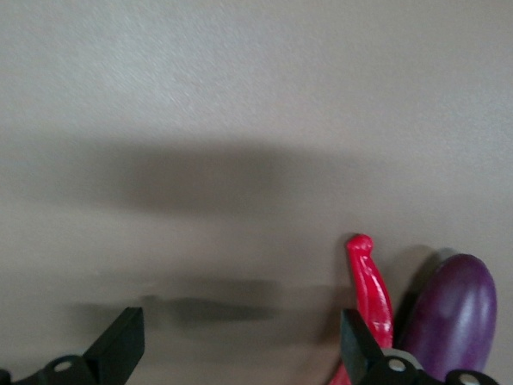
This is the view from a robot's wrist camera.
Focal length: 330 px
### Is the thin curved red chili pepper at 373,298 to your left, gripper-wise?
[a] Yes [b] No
[b]

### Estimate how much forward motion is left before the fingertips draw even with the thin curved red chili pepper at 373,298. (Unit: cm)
0.6 centimeters

